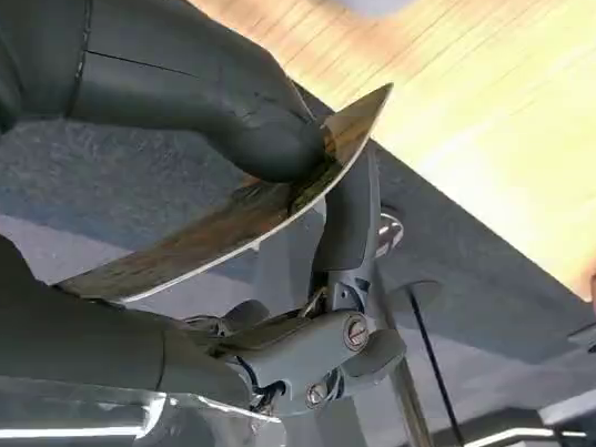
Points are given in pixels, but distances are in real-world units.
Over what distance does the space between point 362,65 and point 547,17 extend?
0.085 m

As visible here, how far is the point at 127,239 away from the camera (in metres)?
1.475

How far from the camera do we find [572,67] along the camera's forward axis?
235 mm

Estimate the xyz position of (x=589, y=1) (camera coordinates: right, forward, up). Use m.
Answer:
(0.128, 0.207, 0.097)

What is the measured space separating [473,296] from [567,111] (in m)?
2.227

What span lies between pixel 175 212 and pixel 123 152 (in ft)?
0.890

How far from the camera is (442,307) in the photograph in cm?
236.3

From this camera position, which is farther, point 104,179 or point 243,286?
point 243,286

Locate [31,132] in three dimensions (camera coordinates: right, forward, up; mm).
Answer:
(-612, 1108, 209)

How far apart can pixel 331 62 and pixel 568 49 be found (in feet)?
0.383

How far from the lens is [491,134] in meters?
0.263

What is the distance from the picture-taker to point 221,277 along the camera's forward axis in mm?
1716

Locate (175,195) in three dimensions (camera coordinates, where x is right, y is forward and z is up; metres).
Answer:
(-0.346, 1.370, 0.079)

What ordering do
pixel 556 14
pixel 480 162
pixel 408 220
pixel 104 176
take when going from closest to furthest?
pixel 556 14 < pixel 480 162 < pixel 104 176 < pixel 408 220

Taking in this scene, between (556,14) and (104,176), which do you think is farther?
(104,176)

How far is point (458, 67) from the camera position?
22.2 cm

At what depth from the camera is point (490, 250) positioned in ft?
6.559

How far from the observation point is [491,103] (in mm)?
245

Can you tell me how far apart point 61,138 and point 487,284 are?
1.904 metres

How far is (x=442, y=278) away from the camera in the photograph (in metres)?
2.115

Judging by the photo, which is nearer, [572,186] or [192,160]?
[572,186]

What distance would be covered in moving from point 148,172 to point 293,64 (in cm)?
114.1

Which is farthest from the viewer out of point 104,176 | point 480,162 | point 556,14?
point 104,176
